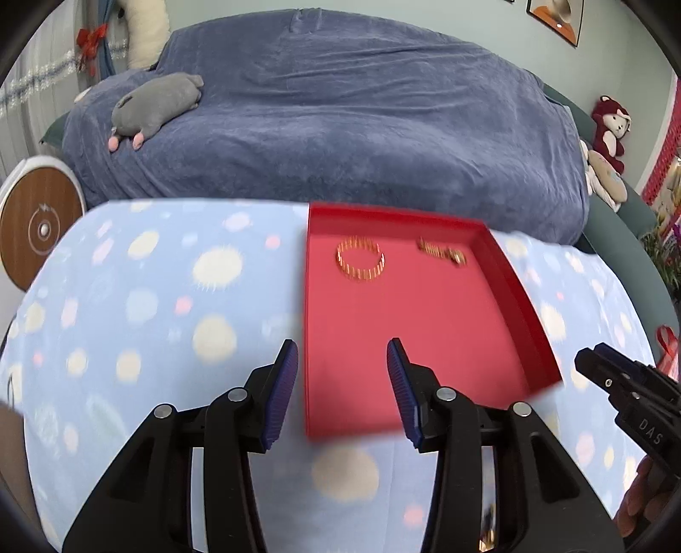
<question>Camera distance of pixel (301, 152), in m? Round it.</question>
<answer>0.67 m.</answer>
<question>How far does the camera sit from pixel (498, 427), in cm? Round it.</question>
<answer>6 cm.</answer>
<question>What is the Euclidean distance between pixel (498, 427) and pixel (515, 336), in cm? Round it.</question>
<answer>24 cm.</answer>
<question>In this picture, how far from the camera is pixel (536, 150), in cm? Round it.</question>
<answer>84 cm.</answer>
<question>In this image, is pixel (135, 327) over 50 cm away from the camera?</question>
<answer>Nope.</answer>
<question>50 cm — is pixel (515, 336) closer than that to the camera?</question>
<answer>Yep.</answer>
